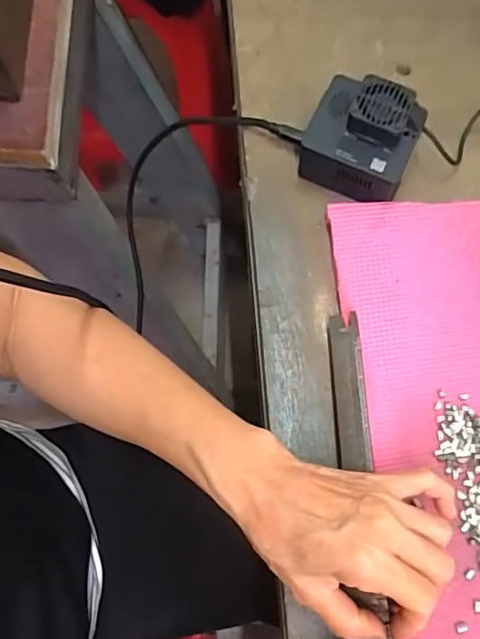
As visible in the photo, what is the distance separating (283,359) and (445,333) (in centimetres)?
11.9

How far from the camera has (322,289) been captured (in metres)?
0.387

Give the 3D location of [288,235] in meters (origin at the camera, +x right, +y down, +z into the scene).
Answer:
(0.040, -0.054, 0.412)

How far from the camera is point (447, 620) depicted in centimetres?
27.1

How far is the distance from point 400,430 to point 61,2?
0.492m

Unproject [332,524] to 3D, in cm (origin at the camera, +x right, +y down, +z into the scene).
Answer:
(4.9, 11.1, 24.5)

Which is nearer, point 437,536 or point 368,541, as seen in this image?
point 368,541

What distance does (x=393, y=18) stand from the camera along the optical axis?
49.2 cm

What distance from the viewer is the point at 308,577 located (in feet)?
0.822

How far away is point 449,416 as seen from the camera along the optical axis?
0.329 m

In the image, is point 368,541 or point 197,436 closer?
point 368,541

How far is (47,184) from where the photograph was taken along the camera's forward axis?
0.522 meters

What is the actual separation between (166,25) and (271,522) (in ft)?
3.984

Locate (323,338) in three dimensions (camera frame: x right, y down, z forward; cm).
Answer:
(6.3, 2.1, 37.4)

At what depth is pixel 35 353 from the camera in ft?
1.067

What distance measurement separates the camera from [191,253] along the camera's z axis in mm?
1170

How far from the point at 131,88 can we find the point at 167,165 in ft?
0.523

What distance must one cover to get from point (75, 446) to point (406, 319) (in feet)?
1.114

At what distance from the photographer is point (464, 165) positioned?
0.434 metres

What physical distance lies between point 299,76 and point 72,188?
0.230 meters
